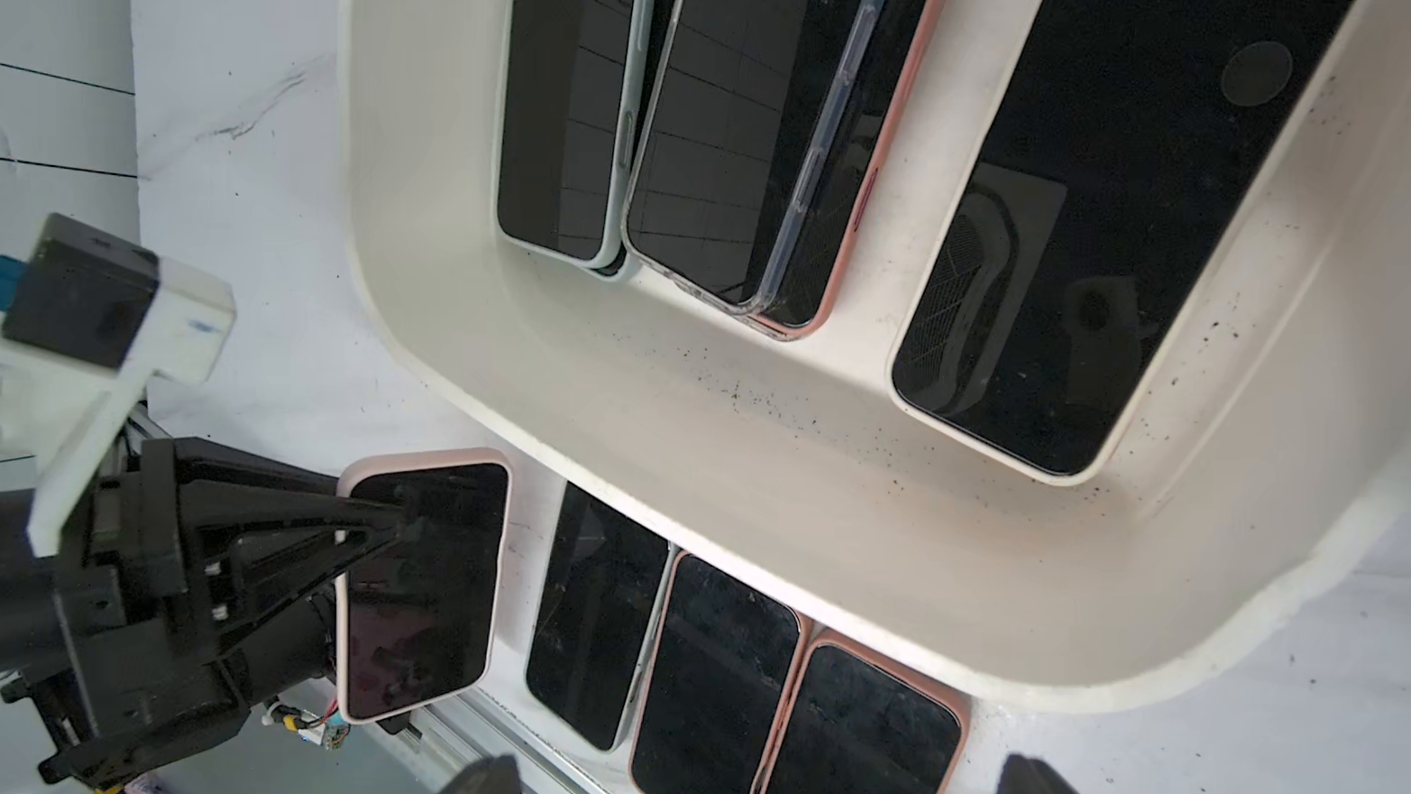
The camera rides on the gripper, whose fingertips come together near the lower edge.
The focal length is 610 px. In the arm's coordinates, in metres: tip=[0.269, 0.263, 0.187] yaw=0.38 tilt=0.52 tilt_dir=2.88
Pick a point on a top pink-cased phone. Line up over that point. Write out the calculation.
Top pink-cased phone: pixel (765, 324)
Going straight down, the gripper lands at: (931, 528)
Error right in the picture: about -0.068 m
Error up in the picture: about 0.072 m
Picture right, in the arm's axes = (cos(yaw), sin(yaw)) = (cos(0.38), sin(0.38)) = (0.929, 0.371)
Picture up, in the arm's axes = (-sin(yaw), cos(yaw)) = (-0.371, 0.929)
Move = error right * picture right + error up * picture up = -0.068 * (0.929, 0.371) + 0.072 * (-0.371, 0.929) = (-0.090, 0.042) m
New position = tip + move = (0.269, 0.263) + (-0.090, 0.042) = (0.179, 0.305) m
Length of the move = sqrt((-0.090)^2 + 0.042^2) = 0.099 m
Lined up before moving (within 0.02 m)? 0.099 >= 0.02, so no
